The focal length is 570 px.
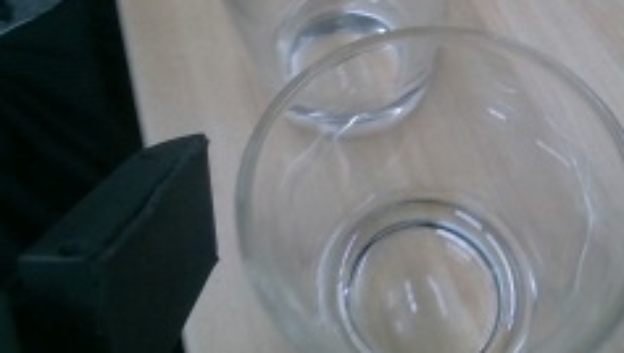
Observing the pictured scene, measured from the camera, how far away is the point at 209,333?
0.595 ft

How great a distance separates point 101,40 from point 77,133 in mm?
54

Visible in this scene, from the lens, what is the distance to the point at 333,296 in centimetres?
17.7

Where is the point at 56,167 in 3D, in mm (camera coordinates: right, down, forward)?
(-116, -5, 281)

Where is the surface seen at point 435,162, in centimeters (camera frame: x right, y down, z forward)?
(4.1, -0.5, 18.8)

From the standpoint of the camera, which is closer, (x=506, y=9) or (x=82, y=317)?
(x=82, y=317)

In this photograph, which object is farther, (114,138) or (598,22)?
(114,138)

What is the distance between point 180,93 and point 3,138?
111 mm

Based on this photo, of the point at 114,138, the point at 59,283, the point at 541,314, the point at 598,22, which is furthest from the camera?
the point at 114,138

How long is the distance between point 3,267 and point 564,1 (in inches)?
9.83

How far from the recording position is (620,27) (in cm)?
21.0

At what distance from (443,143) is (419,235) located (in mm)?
31

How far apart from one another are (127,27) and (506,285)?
0.583 ft

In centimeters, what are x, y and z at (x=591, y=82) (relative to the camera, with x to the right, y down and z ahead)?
(10.5, -3.5, 20.1)

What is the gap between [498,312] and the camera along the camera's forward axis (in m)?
0.172

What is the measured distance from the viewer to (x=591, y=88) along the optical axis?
0.644 ft

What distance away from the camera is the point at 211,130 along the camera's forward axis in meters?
0.213

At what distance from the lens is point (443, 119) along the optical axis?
0.618 feet

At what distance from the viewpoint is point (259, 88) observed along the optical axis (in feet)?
0.715

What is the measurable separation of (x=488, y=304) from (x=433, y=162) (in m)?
0.048

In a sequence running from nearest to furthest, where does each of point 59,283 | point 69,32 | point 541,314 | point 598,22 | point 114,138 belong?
1. point 59,283
2. point 541,314
3. point 598,22
4. point 114,138
5. point 69,32

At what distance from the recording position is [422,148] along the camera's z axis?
188 mm

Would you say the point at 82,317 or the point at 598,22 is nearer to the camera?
the point at 82,317
